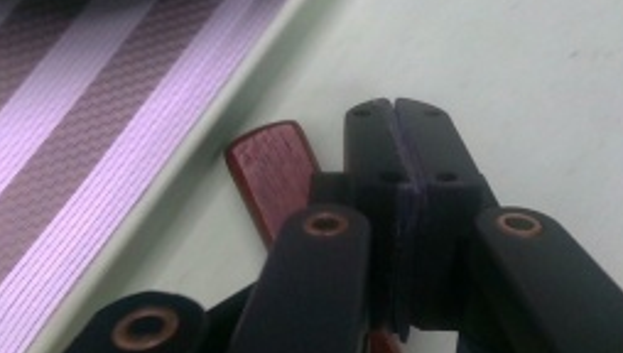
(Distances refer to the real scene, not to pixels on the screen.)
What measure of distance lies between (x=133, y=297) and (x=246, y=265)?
0.039m

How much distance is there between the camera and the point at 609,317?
0.058 meters

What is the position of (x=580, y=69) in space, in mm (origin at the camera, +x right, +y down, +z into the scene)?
(60, -24, 115)

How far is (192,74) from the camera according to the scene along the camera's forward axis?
0.116 meters

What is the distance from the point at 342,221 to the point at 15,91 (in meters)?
0.078

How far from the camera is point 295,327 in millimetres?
60

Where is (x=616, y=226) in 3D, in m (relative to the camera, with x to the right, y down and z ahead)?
(0.067, 0.011, 0.110)

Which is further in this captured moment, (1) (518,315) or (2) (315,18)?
(2) (315,18)

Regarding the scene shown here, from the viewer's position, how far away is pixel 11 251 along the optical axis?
0.360 feet

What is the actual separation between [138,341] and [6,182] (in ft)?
0.220

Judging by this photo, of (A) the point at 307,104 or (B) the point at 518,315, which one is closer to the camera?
(B) the point at 518,315

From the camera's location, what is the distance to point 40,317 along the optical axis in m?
0.108

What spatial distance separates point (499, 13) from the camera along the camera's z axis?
0.381 feet

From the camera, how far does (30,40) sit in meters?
0.117

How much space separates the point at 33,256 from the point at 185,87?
0.045m

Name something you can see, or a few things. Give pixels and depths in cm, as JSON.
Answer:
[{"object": "red-handled knife", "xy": [268, 165], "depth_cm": 10.2}]

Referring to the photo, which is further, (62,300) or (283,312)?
(62,300)

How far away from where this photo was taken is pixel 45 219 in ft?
0.364
